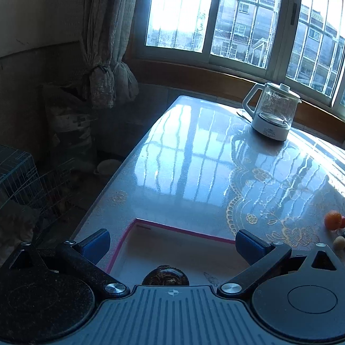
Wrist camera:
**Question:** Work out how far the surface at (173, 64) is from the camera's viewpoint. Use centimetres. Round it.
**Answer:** 107 cm.

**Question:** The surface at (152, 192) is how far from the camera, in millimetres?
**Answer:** Approximately 319 mm.

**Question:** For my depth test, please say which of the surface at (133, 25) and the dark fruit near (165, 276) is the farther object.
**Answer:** Farther: the surface at (133, 25)

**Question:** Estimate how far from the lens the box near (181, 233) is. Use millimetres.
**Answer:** I'd say 233 mm.

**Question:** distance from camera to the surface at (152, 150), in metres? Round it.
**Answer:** 0.42 m or so.

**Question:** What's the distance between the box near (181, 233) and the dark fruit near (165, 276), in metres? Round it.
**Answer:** Close to 0.06 m.

